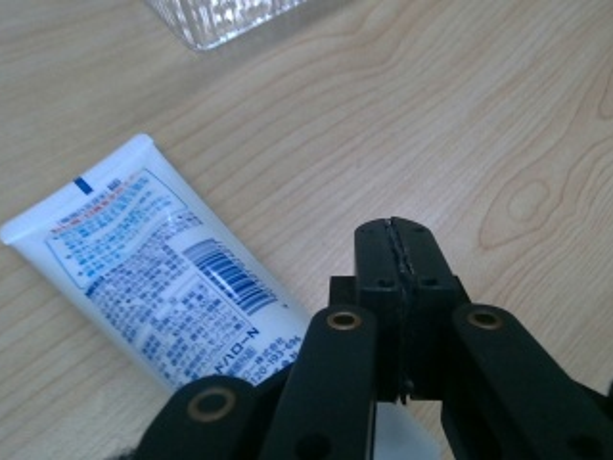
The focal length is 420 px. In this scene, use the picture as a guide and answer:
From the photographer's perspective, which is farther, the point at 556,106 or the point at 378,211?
the point at 556,106

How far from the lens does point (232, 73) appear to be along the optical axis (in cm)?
19.8

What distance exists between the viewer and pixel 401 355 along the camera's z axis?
7.8 centimetres

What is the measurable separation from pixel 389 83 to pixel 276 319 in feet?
0.42

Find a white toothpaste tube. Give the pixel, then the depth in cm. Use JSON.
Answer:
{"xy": [144, 267], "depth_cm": 13.0}

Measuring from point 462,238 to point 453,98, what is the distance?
0.07 meters

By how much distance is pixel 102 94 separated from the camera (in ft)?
0.63

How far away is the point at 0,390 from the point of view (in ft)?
0.46

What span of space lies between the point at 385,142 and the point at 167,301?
110mm

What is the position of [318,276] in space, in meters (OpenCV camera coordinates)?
(0.005, 0.017, 0.153)

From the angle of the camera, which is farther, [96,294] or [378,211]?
[378,211]

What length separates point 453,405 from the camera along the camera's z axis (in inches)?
2.85

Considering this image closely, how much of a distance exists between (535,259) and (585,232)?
27 millimetres

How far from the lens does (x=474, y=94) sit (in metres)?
0.19

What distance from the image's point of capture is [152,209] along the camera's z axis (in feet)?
0.48

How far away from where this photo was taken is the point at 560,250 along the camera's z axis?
6.11 inches

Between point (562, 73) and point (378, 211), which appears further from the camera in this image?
point (562, 73)

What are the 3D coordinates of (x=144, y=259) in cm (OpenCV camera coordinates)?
(-4.9, 0.9, 13.2)
